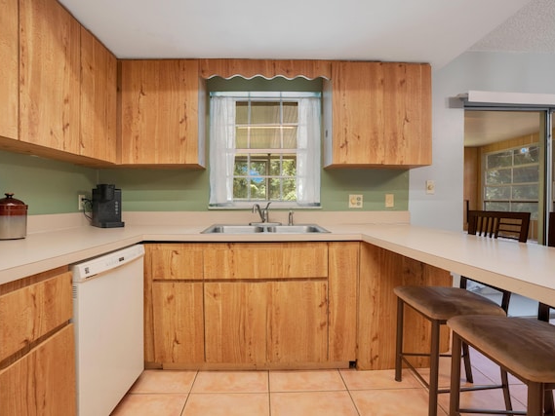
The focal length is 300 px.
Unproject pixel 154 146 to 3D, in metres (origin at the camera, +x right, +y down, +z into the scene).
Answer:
(-0.87, -0.43, 2.08)

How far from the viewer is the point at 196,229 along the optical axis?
202 centimetres

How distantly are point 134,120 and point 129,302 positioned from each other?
1246 mm

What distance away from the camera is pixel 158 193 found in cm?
239

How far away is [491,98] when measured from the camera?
97.9 inches

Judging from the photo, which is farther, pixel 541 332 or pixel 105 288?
pixel 105 288

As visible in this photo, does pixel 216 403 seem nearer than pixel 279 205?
Yes

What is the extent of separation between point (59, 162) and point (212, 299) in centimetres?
137

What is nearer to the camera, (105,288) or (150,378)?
(105,288)

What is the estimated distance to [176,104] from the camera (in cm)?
208

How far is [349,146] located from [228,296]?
1.32 m

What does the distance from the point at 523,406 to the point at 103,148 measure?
9.20 ft

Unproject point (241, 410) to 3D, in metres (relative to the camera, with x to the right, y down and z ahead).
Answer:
(-0.18, 1.03, 1.51)

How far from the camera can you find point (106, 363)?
1.34 metres

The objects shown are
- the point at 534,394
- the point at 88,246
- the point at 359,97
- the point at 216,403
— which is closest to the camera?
the point at 534,394

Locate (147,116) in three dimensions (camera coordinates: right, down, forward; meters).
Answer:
(-0.91, -0.64, 2.07)

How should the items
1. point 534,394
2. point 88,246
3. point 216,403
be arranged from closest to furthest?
point 534,394 → point 88,246 → point 216,403

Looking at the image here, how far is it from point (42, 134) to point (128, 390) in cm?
136

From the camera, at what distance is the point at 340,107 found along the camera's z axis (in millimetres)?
2142

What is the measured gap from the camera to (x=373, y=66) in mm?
2136

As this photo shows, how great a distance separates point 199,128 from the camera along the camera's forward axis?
2142mm

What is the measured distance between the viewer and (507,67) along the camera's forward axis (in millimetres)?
2586

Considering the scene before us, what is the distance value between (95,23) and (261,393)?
7.46ft
